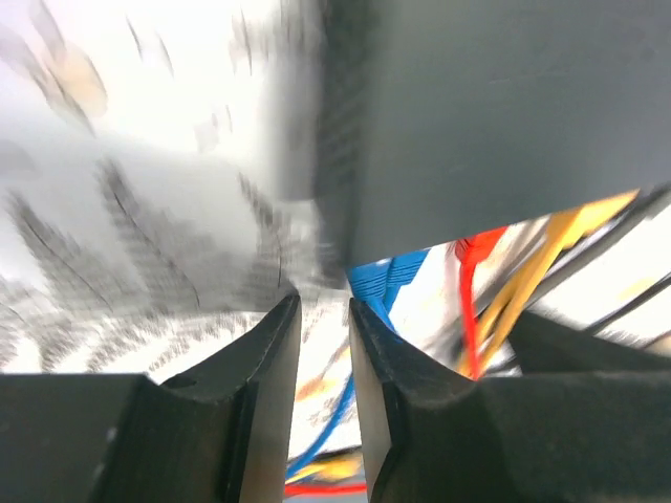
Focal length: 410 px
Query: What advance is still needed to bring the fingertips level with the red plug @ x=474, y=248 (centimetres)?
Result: 1.9 centimeters
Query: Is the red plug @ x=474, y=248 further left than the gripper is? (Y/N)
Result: N
